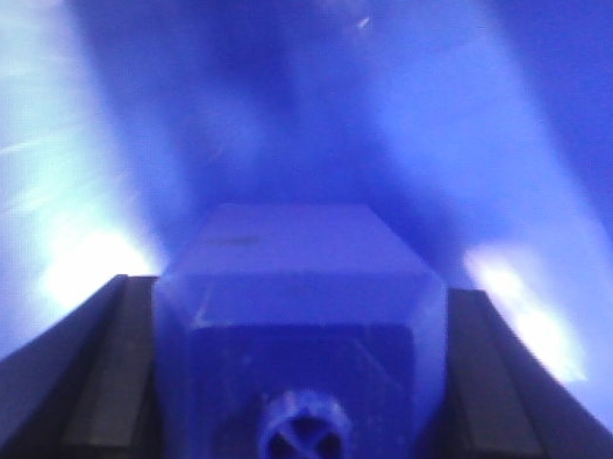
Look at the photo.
Query: Guess how far pixel <530, 91> is from the lens. I need it in inches.
Result: 9.8
Query: Guess how far pixel <382, 162> is from the lens. I need it in inches.
Result: 9.6
Query: Guess how far pixel <562, 34> is from the lens. I need it in inches.
Result: 9.3
Query: Guess how far pixel <350, 188> is from the lens. I need it in inches.
Result: 9.5
Query: Guess how far pixel <473, 451> is from the lens. I need it in inches.
Result: 2.9
Query: Guess how far pixel <547, 153> is from the lens. I need it in inches.
Result: 9.7
Query: What is the depth value of pixel <41, 436>? I need it in inches.
Result: 2.7
